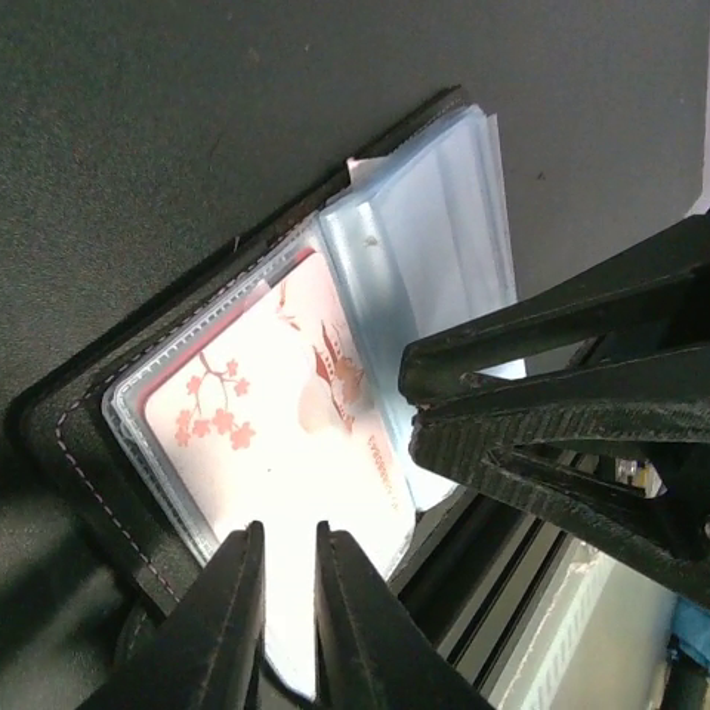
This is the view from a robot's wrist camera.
Which direction along each gripper axis, and how far, to get the fingertips on the patterned card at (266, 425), in cm? Answer in JSON. Positive means right and up and forward.
=> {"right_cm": -0.5, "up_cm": 0.9, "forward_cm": 2.7}
